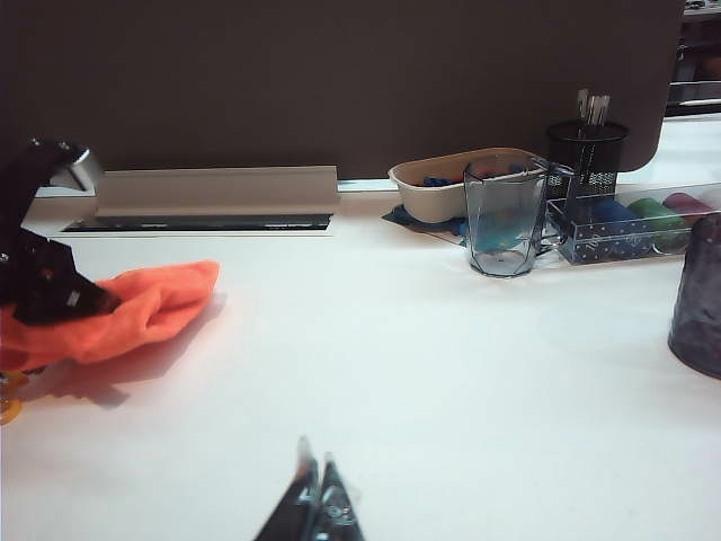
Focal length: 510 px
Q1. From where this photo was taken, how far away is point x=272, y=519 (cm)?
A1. 27.0 cm

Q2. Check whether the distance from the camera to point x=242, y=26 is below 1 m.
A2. yes

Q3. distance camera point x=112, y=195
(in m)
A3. 0.760 m

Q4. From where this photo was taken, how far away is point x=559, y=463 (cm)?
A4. 31.0 cm

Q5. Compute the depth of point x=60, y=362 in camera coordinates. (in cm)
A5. 43.6 cm

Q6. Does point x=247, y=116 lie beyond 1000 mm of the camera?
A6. no

